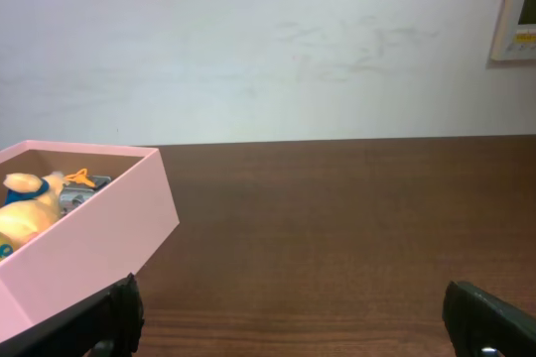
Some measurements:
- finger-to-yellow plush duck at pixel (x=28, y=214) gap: 14 inches
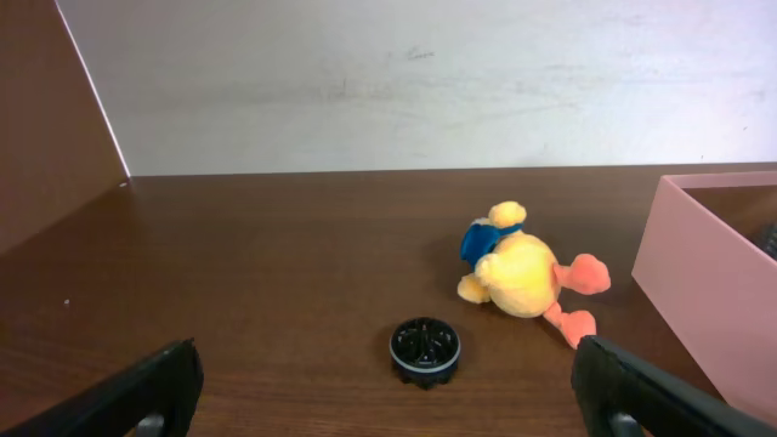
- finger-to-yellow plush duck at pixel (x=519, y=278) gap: 9 inches
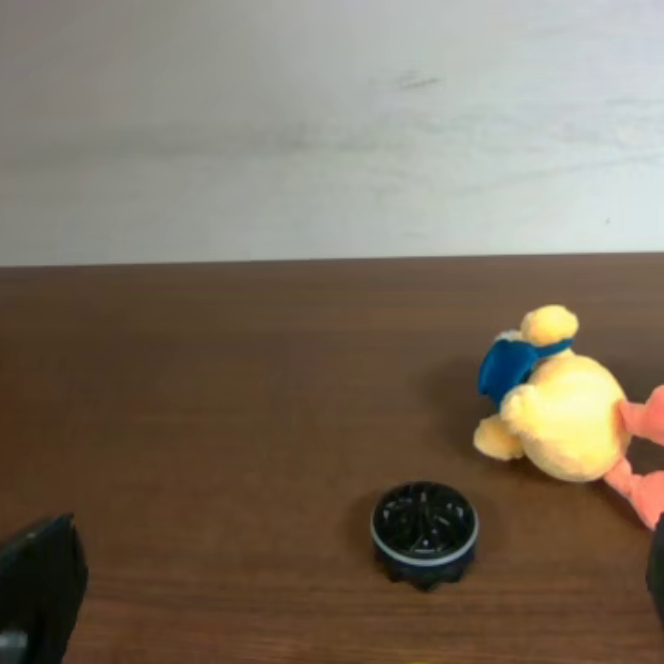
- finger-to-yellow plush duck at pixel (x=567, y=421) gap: 9 inches
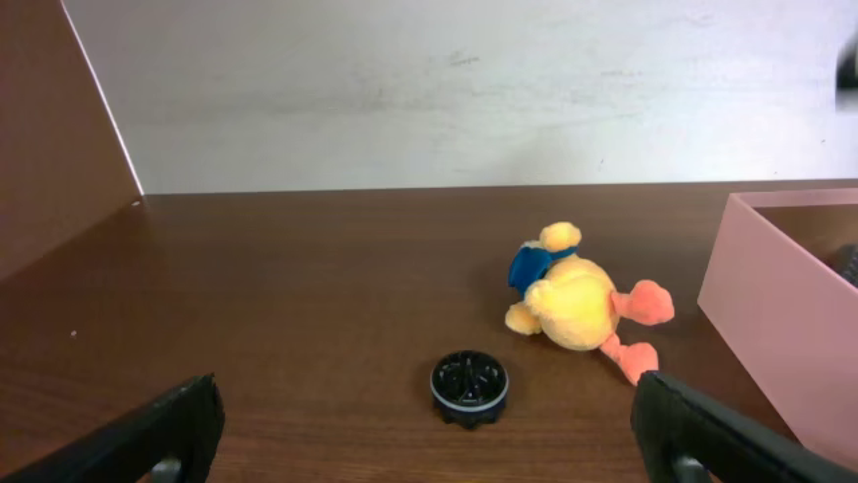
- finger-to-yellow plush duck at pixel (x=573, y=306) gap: 9 inches
